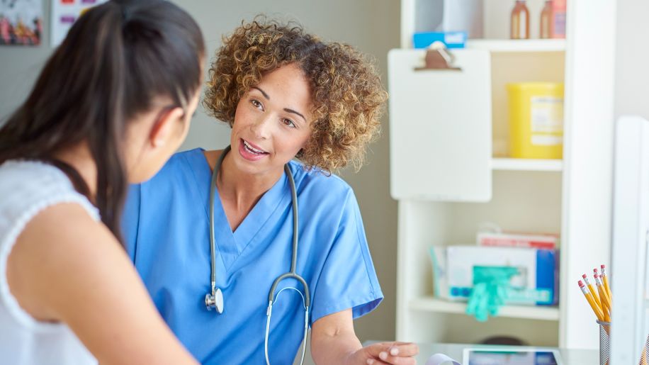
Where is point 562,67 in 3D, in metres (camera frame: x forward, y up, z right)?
(2.32, 0.36, 0.74)

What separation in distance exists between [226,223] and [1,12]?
1.95 metres

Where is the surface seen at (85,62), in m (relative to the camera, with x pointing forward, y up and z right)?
(0.80, 0.13, -0.26)

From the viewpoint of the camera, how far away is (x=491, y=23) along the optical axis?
7.85 ft

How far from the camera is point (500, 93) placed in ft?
7.87

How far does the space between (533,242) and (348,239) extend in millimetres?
847

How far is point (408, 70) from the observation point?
2090mm

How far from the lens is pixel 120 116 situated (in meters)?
0.81

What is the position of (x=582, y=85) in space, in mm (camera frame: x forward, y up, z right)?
(2061, 267, 710)

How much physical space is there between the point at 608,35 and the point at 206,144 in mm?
1418

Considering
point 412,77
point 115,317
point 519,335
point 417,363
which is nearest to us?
point 115,317

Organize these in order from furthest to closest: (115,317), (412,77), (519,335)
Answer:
(519,335), (412,77), (115,317)

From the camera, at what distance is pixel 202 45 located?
91 centimetres

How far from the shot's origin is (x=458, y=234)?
2.52 meters

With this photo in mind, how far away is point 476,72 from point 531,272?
590mm

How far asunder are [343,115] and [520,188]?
1063 millimetres

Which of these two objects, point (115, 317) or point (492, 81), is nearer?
point (115, 317)

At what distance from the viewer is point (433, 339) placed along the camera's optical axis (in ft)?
7.90

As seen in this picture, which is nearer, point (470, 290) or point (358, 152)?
point (358, 152)

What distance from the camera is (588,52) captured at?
82.6 inches

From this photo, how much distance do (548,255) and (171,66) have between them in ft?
5.14

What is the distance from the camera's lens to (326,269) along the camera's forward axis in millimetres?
1526

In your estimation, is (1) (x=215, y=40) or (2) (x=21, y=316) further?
(1) (x=215, y=40)
